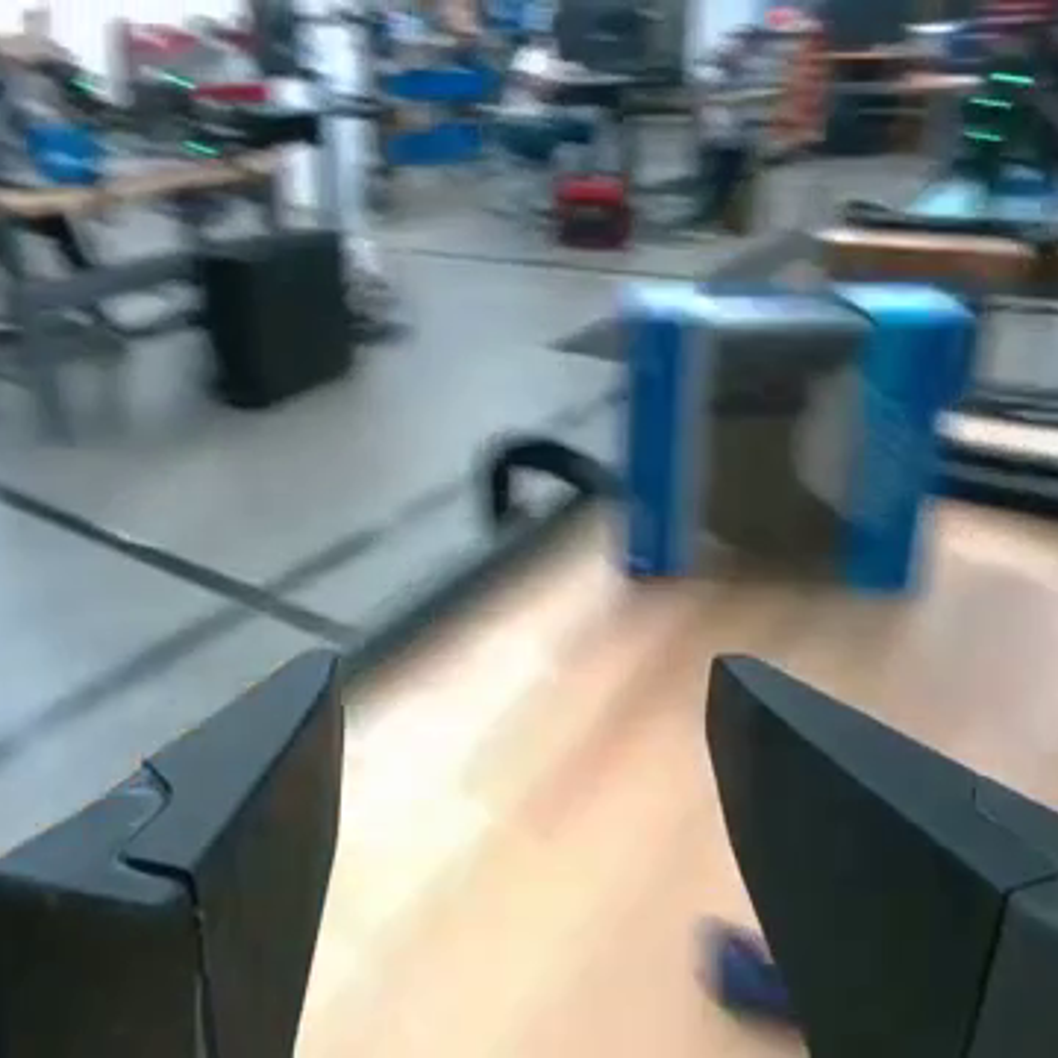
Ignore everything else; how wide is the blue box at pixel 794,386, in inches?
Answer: 6.5 inches
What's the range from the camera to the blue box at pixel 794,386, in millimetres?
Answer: 536 millimetres
